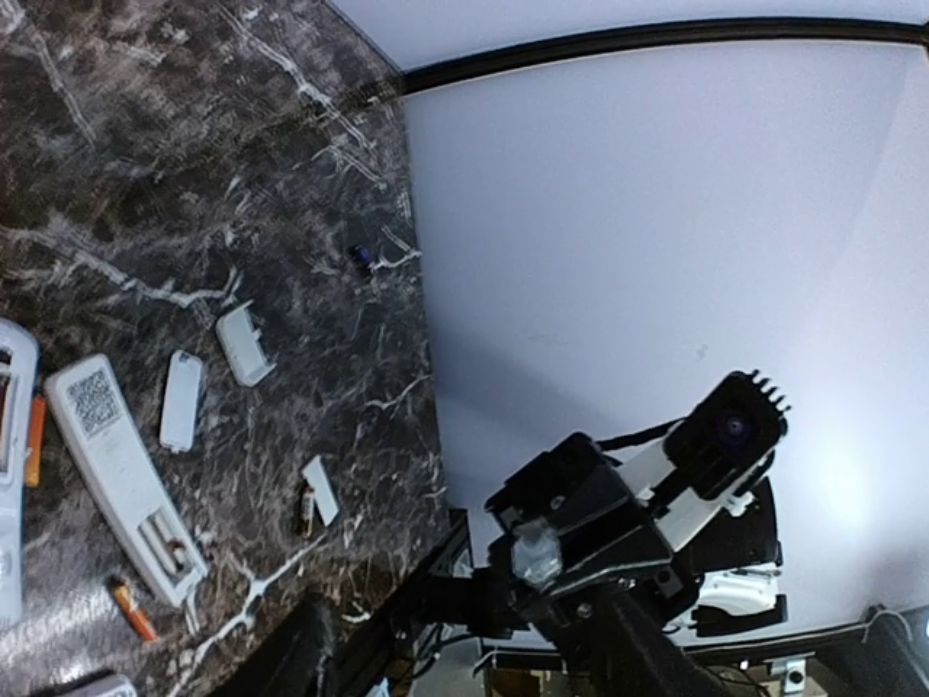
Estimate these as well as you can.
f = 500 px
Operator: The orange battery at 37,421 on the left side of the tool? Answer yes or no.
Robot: Yes.
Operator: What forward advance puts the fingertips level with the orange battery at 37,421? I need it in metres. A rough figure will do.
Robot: Around 0.09 m.
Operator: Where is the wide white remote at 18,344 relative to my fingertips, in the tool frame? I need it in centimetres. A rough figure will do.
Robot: 20 cm left; 2 cm up; 9 cm forward.
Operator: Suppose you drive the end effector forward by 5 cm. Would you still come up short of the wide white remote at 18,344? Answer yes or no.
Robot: Yes.
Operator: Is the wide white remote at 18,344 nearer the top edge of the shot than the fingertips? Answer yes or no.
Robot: Yes.
